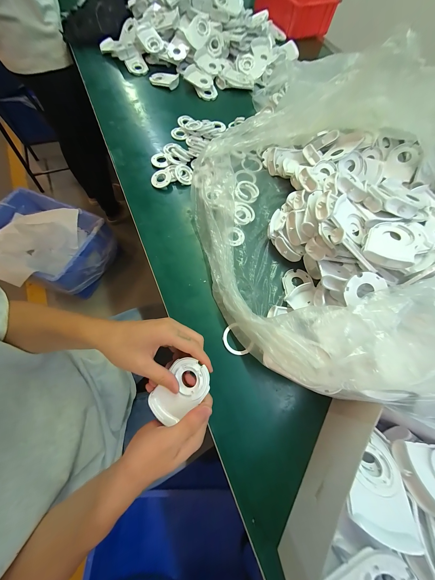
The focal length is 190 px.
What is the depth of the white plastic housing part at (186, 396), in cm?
24.7
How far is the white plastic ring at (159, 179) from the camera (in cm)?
41.7
